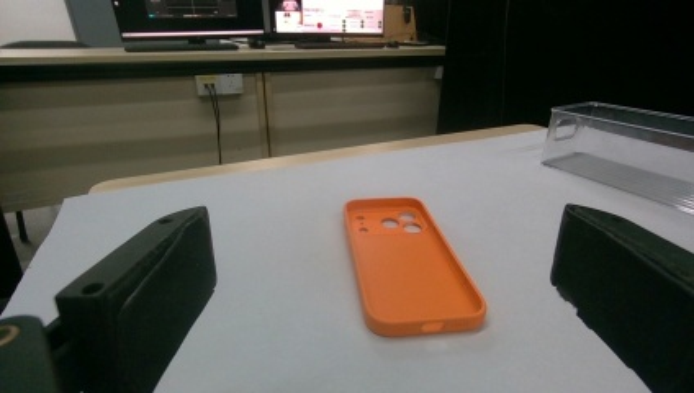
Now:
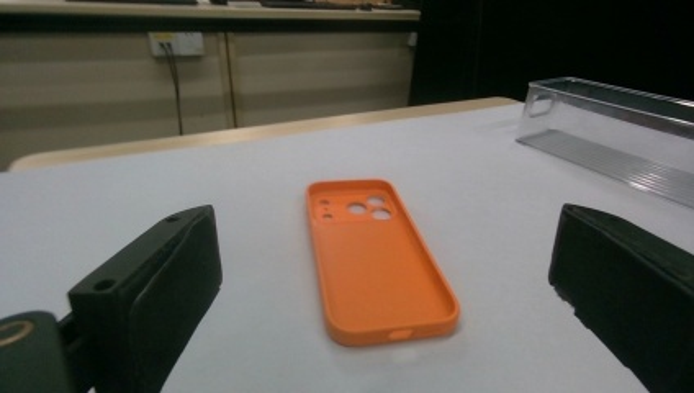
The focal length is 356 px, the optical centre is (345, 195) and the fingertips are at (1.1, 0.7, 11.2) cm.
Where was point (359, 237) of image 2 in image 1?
[393, 247]
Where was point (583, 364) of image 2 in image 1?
[606, 359]
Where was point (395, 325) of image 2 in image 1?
[427, 318]
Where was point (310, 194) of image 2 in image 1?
[347, 210]
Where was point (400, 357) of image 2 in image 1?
[432, 347]
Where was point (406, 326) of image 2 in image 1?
[437, 319]
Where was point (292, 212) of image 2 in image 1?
[330, 226]
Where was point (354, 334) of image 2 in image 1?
[390, 325]
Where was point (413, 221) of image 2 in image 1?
[442, 234]
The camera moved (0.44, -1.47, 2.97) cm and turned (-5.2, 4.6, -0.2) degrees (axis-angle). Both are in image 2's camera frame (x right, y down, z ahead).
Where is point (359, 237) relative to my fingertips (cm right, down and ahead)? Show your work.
Match in image 1: (393, 247)
Lens distortion: small
Without the rotation = (393, 247) rotated by (5.2, -4.6, 0.2) degrees = (364, 214)
Shift in y = 214 - 237 = -23 px
Pixels from centre = 214 - 195 = 19 px
Depth = (focal length · move down - pixels from centre · move ahead) / shift = (356 · (-1.47) - 19 · 2.97) / (-23) = (-523.32 - 56.43) / (-23) = -579.75 / (-23) = 25.2 cm
Right of the camera = (x - centre x) · depth / focal length = (359 - 345) · 25.2 / 356 = 1.0 cm
Down from the camera = (y - centre y) · depth / focal length = (237 - 195) · 25.2 / 356 = 3.0 cm
Offset = (right, down, depth) - fingertips = (1.0, 3.0, 25.2) - (1.1, 0.7, 11.2) = (-0.1, 2.3, 14.0) cm
Between the fingers? no
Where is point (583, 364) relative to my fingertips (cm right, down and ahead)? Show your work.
Match in image 1: (606, 359)
Lens distortion: small
Without the rotation = (606, 359) rotated by (5.2, -4.6, 0.2) degrees = (556, 315)
Shift in y = 315 - 364 = -49 px
Pixels from centre = 315 - 195 = 120 px
Depth = (focal length · move down - pixels from centre · move ahead) / shift = (356 · (-1.47) - 120 · 2.97) / (-49) = (-523.32 - 356.4) / (-49) = -879.72 / (-49) = 18.0 cm
Right of the camera ≈ 12.2 cm
Down from the camera ≈ 8.6 cm
Offset = (right, down, depth) - fingertips = (12.2, 8.6, 18.0) - (1.1, 0.7, 11.2) = (11.1, 7.9, 6.8) cm
Between the fingers? no
